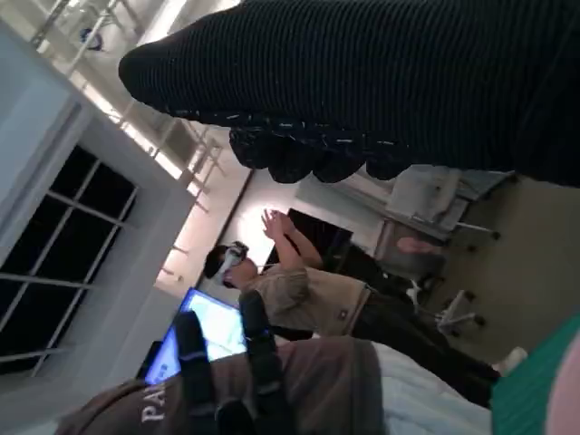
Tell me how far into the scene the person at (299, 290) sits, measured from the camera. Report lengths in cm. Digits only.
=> 151.1
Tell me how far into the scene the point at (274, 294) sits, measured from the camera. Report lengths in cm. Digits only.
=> 153.1
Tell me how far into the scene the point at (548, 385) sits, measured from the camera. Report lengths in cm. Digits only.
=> 39.7
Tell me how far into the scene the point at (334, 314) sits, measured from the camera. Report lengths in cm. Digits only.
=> 154.0
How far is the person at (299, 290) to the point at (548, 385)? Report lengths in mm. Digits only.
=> 1146
